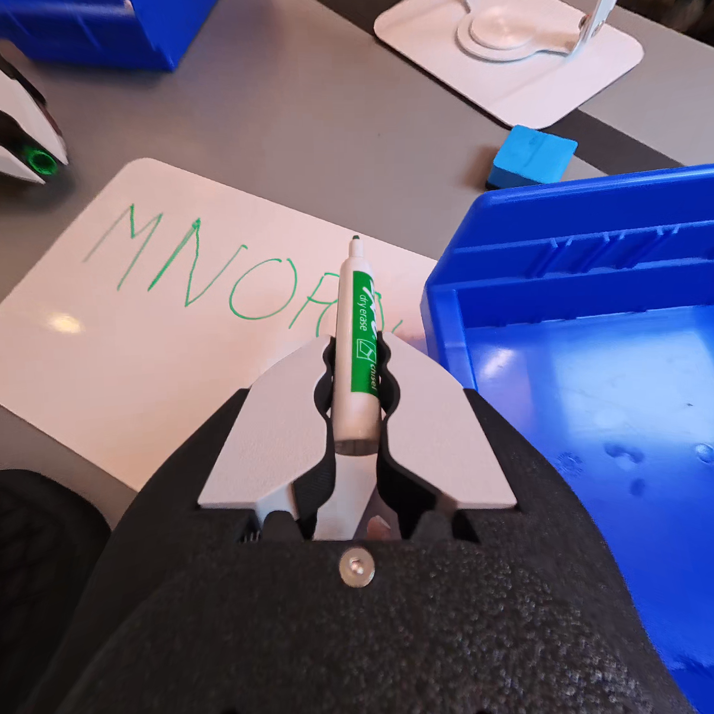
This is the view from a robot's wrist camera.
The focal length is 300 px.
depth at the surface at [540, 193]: 11.6 centimeters
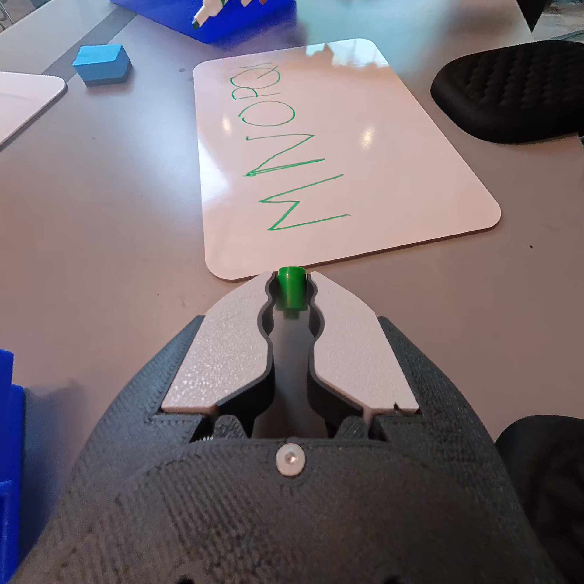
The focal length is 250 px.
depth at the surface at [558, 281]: 16.5 centimeters
